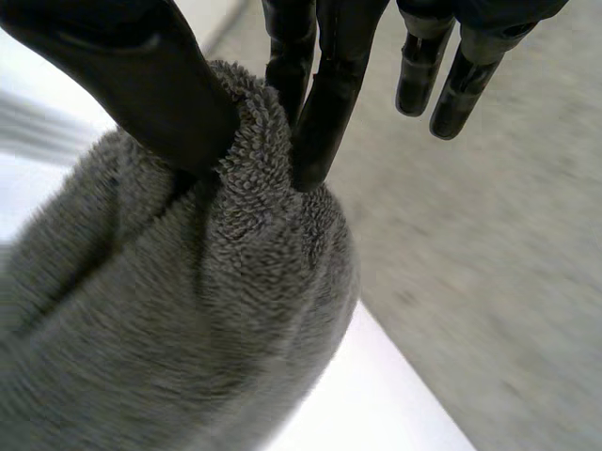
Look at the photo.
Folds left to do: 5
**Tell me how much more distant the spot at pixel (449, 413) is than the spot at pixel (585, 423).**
That's about 3.3 inches.

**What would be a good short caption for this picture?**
Black robotic hand gripping a fuzzy grey cloth

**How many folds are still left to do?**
There are 5 folds left to do.

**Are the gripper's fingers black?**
Yes, they're black.

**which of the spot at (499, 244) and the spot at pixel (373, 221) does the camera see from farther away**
That would be the spot at pixel (373, 221).

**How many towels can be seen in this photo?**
There is one towel.

